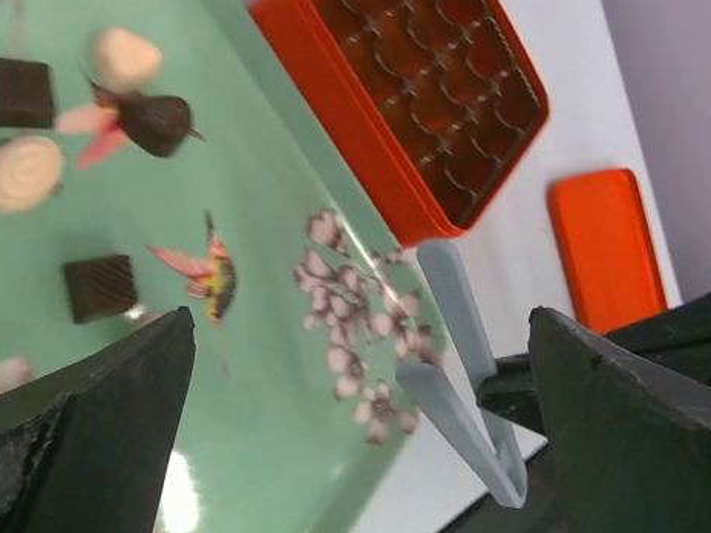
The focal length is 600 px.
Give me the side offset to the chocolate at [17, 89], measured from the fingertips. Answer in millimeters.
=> 142mm to the left
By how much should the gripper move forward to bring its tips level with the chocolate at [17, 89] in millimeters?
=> Approx. 127mm
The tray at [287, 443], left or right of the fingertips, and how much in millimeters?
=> 40mm to the left
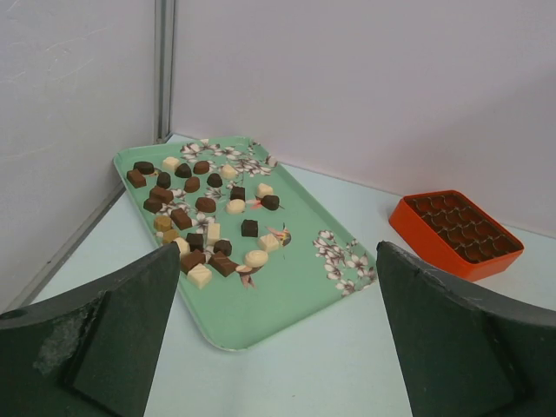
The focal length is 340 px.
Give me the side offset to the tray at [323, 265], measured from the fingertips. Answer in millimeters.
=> 70mm to the right
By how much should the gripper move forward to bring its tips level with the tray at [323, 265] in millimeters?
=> Approx. 194mm
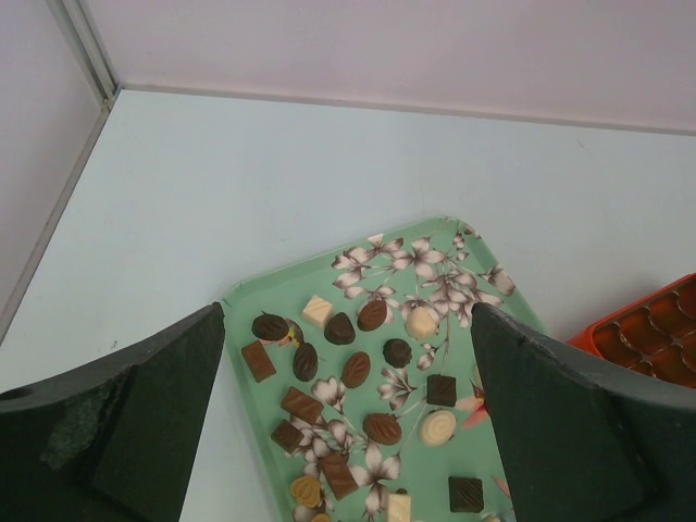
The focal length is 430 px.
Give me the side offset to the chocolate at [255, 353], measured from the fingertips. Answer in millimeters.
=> 89mm to the left
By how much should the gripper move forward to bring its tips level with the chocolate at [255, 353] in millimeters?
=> Approx. 109mm
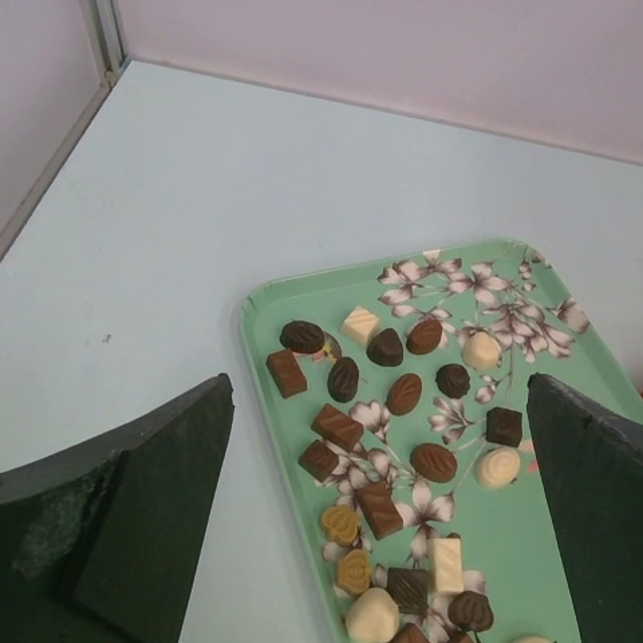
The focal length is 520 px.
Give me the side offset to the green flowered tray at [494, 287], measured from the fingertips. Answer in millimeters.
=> 110mm to the right
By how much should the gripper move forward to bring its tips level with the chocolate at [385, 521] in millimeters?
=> Approx. 40mm
